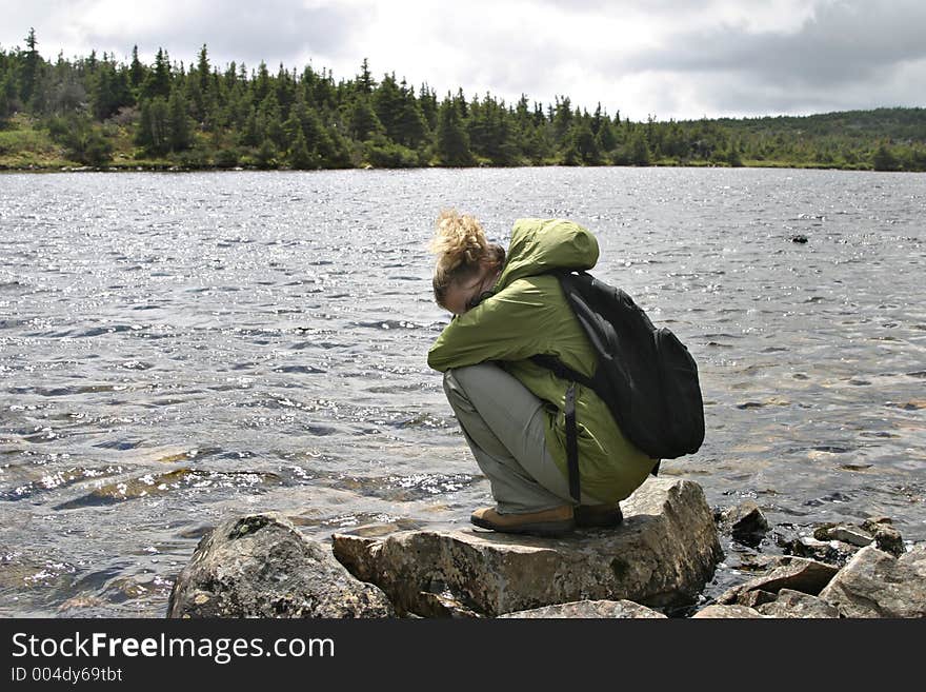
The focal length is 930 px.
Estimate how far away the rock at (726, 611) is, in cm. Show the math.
Edge pixels: (690, 617), (763, 617)
True size ≈ 40.8 cm
Size in the image = 763 - 690 = 73 px
Distance from the camera = focal length * true size / size in the image = 930 * 40.8 / 73 = 519.8 cm
